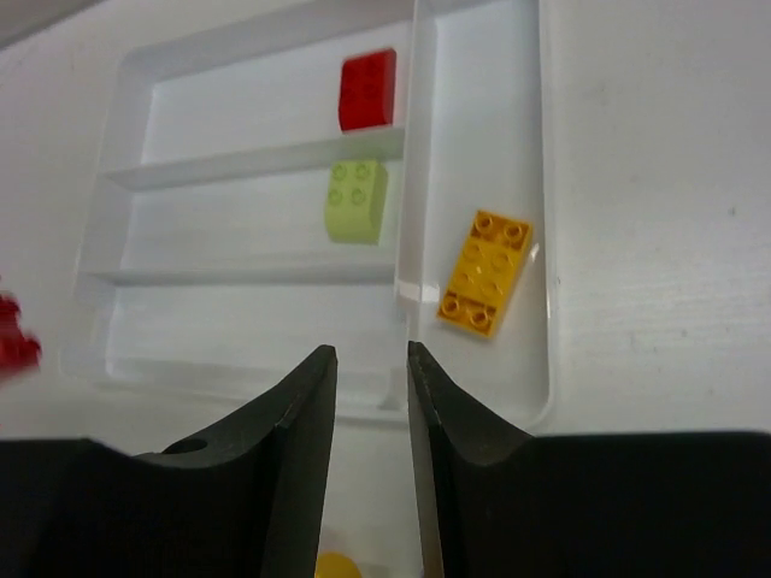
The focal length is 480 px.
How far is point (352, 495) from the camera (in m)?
0.276
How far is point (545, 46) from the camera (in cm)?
27.7
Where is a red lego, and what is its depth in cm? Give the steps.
Pixel: (368, 78)
Edge pixels: (341, 88), (394, 91)
Span in the image = √((394 - 341)² + (91 - 88)²) = 53 px
Real span ≈ 3.4 cm
Distance from the camera = focal length × real span / span in the image = 480 × 3.4 / 53 = 30.8 cm
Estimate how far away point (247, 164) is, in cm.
33.3
